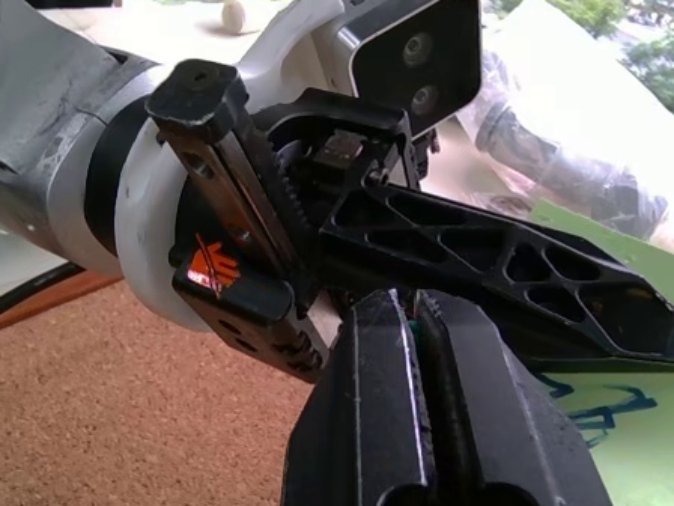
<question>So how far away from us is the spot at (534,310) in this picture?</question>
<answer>around 4.2 inches</answer>
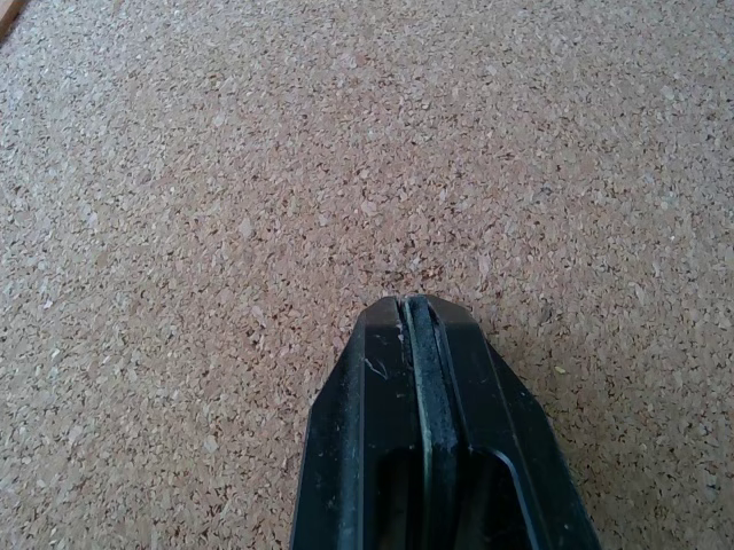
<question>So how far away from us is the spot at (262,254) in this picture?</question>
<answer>around 4.6 inches</answer>
